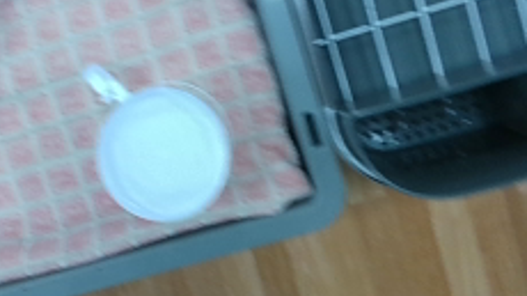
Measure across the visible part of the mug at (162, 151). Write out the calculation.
Real size ≈ 6.8 cm
Edge pixels: (153, 88), (174, 222)
Size in the image = sqrt((174 - 153)^2 + (222 - 88)^2) = 136 px
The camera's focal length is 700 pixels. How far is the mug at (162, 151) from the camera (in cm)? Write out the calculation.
Depth = focal length * real size / size in the image = 700 * 6.8 / 136 = 35.0 cm
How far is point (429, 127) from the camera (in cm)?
46.5
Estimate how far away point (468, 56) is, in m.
0.465
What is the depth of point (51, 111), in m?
0.429
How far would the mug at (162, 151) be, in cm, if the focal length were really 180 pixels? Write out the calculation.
Depth = focal length * real size / size in the image = 180 * 6.8 / 136 = 9.0 cm
